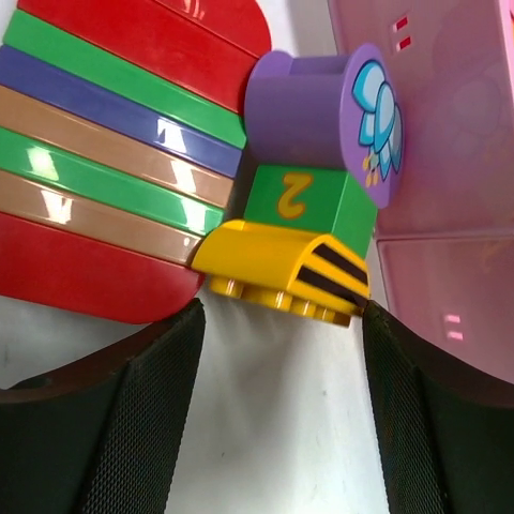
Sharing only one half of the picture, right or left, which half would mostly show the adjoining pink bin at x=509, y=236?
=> Right.
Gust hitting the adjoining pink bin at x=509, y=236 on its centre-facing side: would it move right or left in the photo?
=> Right.
